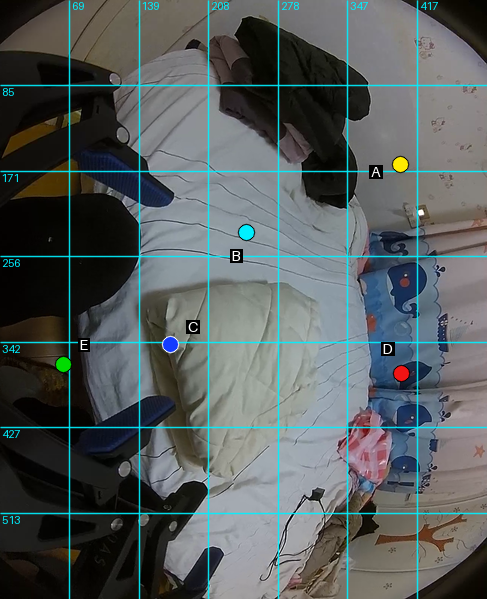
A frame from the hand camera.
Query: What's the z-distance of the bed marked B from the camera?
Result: 515 millimetres
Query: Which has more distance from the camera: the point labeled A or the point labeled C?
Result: the point labeled A
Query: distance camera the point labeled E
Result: 516 millimetres
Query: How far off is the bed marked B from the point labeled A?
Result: 1294 millimetres
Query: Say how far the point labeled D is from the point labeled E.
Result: 1529 millimetres
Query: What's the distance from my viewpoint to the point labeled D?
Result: 1010 millimetres
